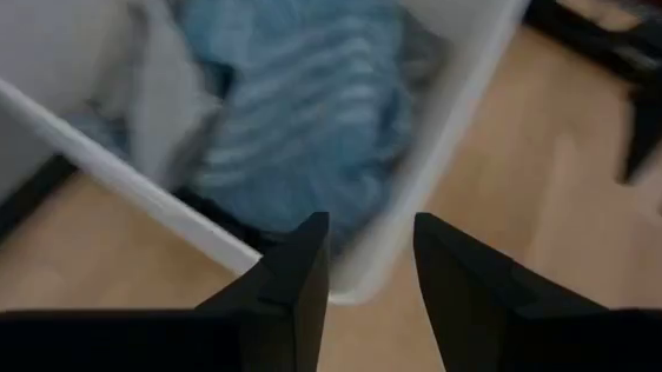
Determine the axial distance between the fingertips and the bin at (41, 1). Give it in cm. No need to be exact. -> ~18 cm
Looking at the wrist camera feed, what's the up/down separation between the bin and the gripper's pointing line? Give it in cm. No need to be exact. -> up 7 cm
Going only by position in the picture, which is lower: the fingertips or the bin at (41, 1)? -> the fingertips
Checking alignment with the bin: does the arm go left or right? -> left
